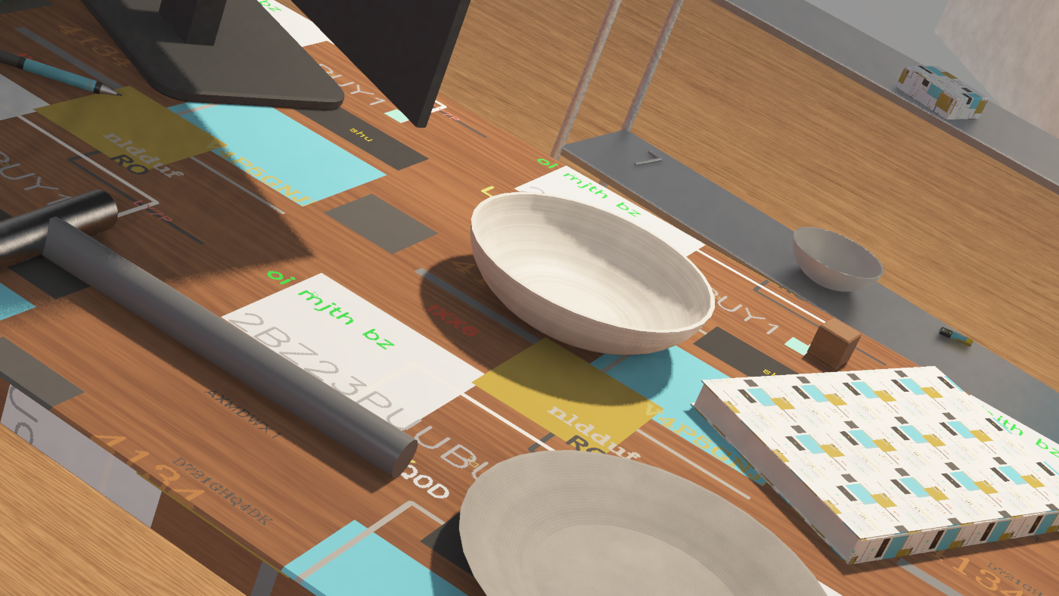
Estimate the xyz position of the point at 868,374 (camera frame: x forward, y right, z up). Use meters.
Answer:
(1.291, 0.247, -0.056)

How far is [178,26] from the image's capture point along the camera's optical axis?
55.70 inches

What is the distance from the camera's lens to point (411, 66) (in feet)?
3.967

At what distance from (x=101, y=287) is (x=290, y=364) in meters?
0.128

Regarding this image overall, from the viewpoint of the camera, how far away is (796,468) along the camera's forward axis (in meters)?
1.133

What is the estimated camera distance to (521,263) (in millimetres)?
1278

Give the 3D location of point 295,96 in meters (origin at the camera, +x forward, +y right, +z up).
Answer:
(1.391, -0.184, 0.158)

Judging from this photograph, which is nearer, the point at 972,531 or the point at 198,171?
the point at 972,531

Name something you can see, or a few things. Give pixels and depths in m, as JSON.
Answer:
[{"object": "book", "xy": [885, 459], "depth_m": 1.186}, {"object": "block", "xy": [833, 343], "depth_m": 1.321}]

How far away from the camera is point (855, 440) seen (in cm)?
119.4

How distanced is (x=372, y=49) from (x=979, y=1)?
499.7 cm

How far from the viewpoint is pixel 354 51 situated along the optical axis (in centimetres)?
126.4

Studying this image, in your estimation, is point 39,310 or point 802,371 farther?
point 802,371

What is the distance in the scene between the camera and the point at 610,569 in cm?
99.4

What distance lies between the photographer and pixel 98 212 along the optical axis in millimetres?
1103

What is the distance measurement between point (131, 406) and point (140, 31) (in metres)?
0.506

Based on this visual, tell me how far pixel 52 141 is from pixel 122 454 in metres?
0.350
